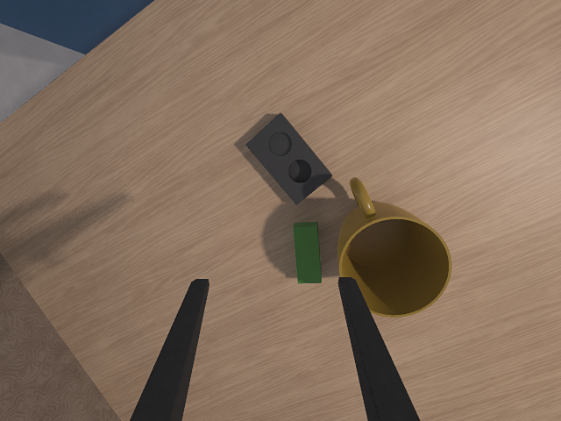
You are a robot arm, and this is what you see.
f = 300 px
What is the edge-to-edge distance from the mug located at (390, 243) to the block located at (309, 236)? 0.8 inches.
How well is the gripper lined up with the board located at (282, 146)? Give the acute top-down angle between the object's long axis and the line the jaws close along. 49 deg.
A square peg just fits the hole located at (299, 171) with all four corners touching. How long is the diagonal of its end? 0.9 inches.
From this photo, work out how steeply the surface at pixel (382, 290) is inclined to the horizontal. 87 deg.
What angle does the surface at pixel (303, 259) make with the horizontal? 0 deg.
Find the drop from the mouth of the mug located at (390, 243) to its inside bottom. 3.2 inches.
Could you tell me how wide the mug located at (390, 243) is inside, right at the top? 3.2 inches.
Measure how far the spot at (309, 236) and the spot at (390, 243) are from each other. 3.4 inches.
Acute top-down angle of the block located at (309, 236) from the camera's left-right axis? 85 deg.
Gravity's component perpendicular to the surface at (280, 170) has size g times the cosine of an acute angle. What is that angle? 0 deg.
